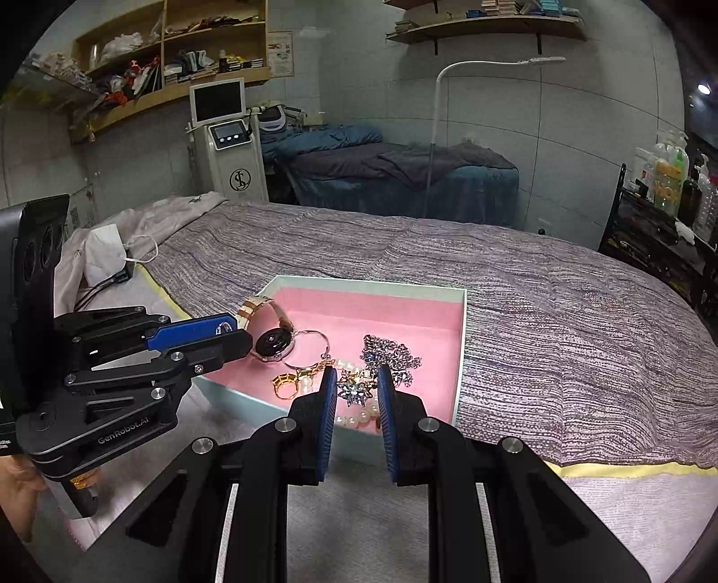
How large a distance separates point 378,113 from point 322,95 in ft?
3.324

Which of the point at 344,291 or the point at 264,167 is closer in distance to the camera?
the point at 344,291

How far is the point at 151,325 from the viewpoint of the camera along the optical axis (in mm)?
133

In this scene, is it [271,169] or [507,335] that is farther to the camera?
[271,169]

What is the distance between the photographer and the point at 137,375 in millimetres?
90

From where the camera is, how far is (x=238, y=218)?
583 mm

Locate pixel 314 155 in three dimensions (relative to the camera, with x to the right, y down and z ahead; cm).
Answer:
(-24.9, -83.6, 140.1)

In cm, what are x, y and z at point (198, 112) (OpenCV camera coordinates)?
(-94.6, -112.2, 113.3)

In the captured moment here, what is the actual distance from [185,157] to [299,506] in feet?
7.072

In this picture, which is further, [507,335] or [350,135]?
[350,135]

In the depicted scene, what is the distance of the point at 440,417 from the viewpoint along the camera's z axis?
18.3 centimetres

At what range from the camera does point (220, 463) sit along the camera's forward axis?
62mm

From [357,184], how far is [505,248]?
0.857 meters

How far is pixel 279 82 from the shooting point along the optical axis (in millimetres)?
2007

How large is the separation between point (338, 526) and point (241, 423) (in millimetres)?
114

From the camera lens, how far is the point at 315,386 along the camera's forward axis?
223mm

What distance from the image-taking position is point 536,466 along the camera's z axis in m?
0.052
